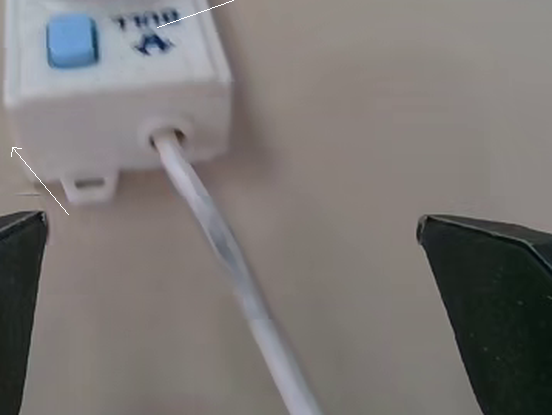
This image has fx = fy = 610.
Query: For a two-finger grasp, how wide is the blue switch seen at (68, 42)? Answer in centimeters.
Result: 1.4 centimetres.
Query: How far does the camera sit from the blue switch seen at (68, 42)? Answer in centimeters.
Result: 16.4 centimetres.
